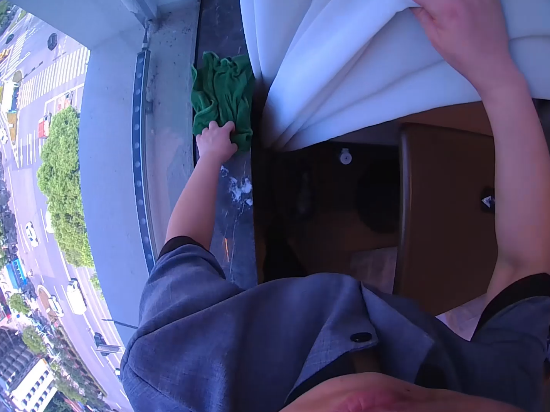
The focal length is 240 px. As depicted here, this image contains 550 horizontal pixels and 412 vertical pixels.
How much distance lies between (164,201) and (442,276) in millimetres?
803

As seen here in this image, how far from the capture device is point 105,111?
1.938 ft

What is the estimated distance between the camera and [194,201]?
374mm

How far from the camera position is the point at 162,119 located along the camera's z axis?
1.945 feet

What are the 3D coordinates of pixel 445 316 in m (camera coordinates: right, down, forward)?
(0.897, 0.576, 0.910)

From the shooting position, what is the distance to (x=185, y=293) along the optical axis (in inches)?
7.79

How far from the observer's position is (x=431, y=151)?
46.0 cm

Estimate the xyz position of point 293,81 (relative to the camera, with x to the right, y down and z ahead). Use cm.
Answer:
(3.5, -23.8, 40.8)

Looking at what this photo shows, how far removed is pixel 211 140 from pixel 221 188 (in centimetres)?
14.9

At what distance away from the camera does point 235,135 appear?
53.1cm

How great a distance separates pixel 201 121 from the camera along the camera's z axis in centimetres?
52.8

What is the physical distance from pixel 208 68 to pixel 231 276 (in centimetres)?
55.2

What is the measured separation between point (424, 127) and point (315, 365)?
21.27 inches

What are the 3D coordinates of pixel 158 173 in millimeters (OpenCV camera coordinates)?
(-332, -94, 621)

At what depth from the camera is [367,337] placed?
155 millimetres

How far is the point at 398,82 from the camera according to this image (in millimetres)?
252
